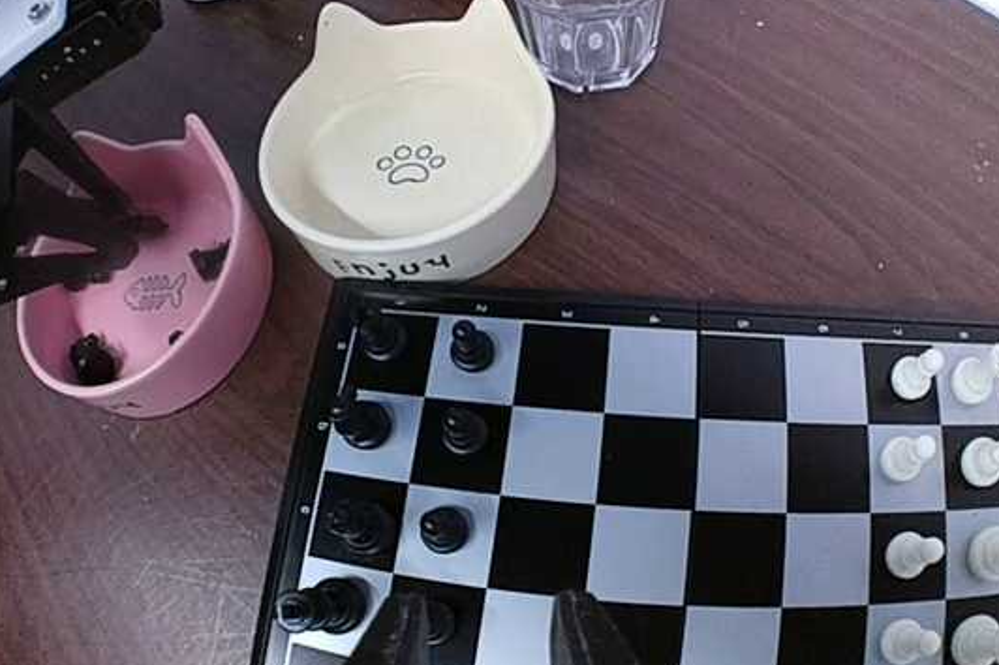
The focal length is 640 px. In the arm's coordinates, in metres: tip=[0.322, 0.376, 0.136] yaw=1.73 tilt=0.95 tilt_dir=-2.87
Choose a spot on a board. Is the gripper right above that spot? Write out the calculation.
Board: pixel (676, 466)
Spot straight below the gripper: (541, 620)
Gap right in the image ~ 0.047 m
Gap up in the image ~ 0.047 m
Image right, in the arm's axes = (cos(yaw), sin(yaw)) = (cos(1.73), sin(1.73)) = (-0.159, 0.987)
Image up, in the arm's axes = (-sin(yaw), cos(yaw)) = (-0.987, -0.159)
Move = gap right * image right + gap up * image up = 0.047 * (-0.159, 0.987) + 0.047 * (-0.987, -0.159) = (-0.054, 0.039) m
Target = tip + move = (0.322, 0.376) + (-0.054, 0.039) = (0.268, 0.415) m
Length of the move = sqrt((-0.054)**2 + 0.039**2) = 0.067 m
Lined up (within 0.02 m)? 0.067 >= 0.02, so no
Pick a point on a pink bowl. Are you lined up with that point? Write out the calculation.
Pink bowl: pixel (196, 324)
Spot straight below the gripper: (541, 620)
Gap right in the image ~ -0.120 m
Gap up in the image ~ 0.100 m
Image right, in the arm's axes = (cos(yaw), sin(yaw)) = (cos(1.73), sin(1.73)) = (-0.159, 0.987)
Image up, in the arm's axes = (-sin(yaw), cos(yaw)) = (-0.987, -0.159)
Move = gap right * image right + gap up * image up = -0.120 * (-0.159, 0.987) + 0.100 * (-0.987, -0.159) = (-0.080, -0.134) m
Target = tip + move = (0.322, 0.376) + (-0.080, -0.134) = (0.242, 0.242) m
Length of the move = sqrt((-0.080)**2 + (-0.134)**2) = 0.156 m
Lined up (within 0.02 m)? 0.156 >= 0.02, so no
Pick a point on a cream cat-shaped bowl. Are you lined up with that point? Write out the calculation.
Cream cat-shaped bowl: pixel (408, 160)
Spot straight below the gripper: (541, 620)
Gap right in the image ~ -0.049 m
Gap up in the image ~ 0.191 m
Image right, in the arm's axes = (cos(yaw), sin(yaw)) = (cos(1.73), sin(1.73)) = (-0.159, 0.987)
Image up, in the arm's axes = (-sin(yaw), cos(yaw)) = (-0.987, -0.159)
Move = gap right * image right + gap up * image up = -0.049 * (-0.159, 0.987) + 0.191 * (-0.987, -0.159) = (-0.181, -0.079) m
Target = tip + move = (0.322, 0.376) + (-0.181, -0.079) = (0.141, 0.297) m
Length of the move = sqrt((-0.181)**2 + (-0.079)**2) = 0.197 m
Lined up (within 0.02 m)? 0.197 >= 0.02, so no
